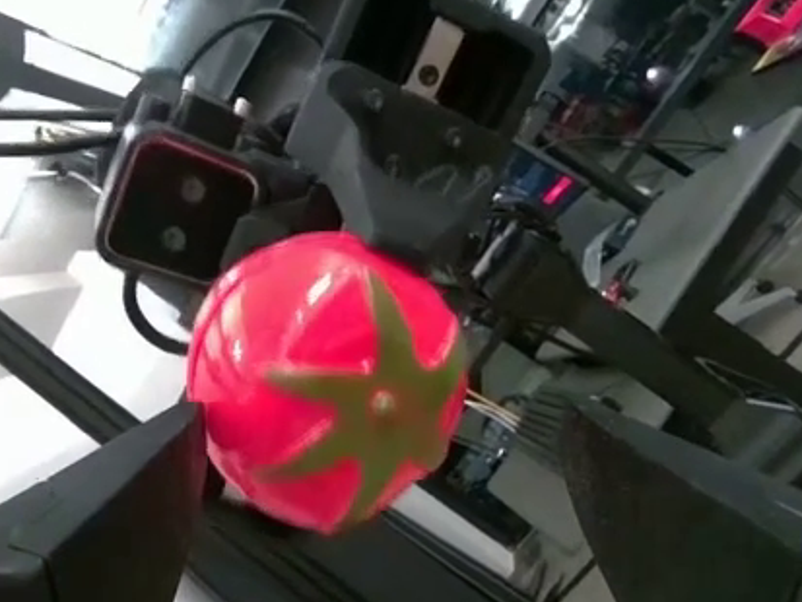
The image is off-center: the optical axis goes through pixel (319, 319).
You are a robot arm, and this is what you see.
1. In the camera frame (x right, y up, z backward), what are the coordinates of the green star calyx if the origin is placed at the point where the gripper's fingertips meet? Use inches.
-0.2, 0.2, 0.3
